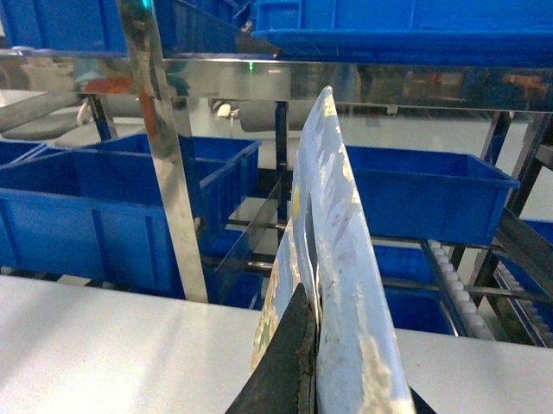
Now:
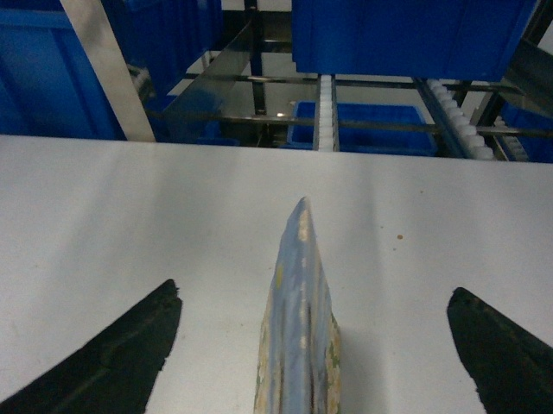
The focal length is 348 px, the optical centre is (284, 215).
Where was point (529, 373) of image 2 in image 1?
on the gripper
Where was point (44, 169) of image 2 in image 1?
[121, 321]
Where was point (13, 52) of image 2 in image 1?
[113, 227]
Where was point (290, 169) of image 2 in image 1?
hidden
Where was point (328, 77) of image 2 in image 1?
hidden
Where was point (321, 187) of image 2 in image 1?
hidden
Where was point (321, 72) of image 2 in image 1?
hidden
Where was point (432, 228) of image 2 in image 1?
[427, 401]
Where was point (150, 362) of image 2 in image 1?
on the gripper
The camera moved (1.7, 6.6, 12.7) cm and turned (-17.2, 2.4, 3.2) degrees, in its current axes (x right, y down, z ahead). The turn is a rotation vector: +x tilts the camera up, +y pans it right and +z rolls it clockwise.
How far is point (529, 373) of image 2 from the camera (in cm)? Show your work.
Same point in image 1: it moves with the camera, so can't triangulate
Estimated depth ≈ 7.2 cm
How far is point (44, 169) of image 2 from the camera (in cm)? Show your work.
Same point in image 1: (121, 321)
Lens distortion: small
With the camera's turn undone = (121, 321) rotated by (17.2, -2.4, -3.2) degrees = (114, 223)
Shift in x = 114 − 44 = 70 px
Pixels from centre = 114 − 284 = -170 px
Depth = (focal length × move right − pixels from centre × move ahead) ÷ shift = (348 × 1.7 − (-170) × 12.7) ÷ 70 = (591.6 − (-2159)) ÷ 70 = 2750.6 ÷ 70 = 39.3 cm
